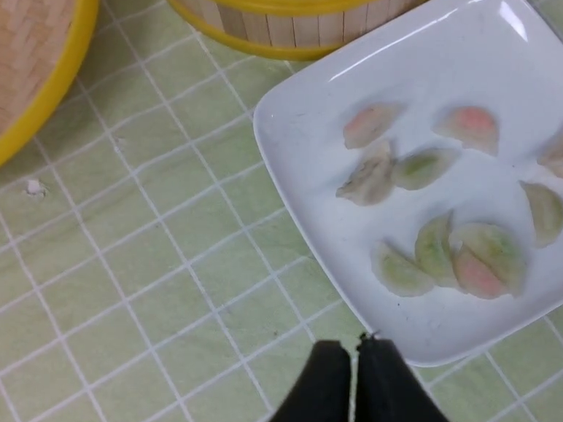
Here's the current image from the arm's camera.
Question: From where this photo was taken, how far away is the point at (417, 111)? Report lengths in m.
Answer: Roughly 0.484 meters.

Question: What's the depth of the point at (364, 63) in this frame? Report lengths in m.
Answer: Roughly 0.494 meters.

Question: 0.9 meters — is the point at (3, 279) closer than that to the camera? (yes/no)
Answer: Yes.

Question: How far back from the lens is the point at (241, 171)? Report lengths in m.
Answer: Roughly 0.486 meters.

Question: What's the camera's distance to the point at (410, 108)? Report lengths in m.
Answer: Roughly 0.485 meters.

Question: How far into the scene is the point at (9, 245), counting from the camera? Report lengths in m.
Answer: Roughly 0.485 meters.

Question: is the point at (401, 46) closer than 0.2 meters to the camera
(yes/no)
Answer: No.

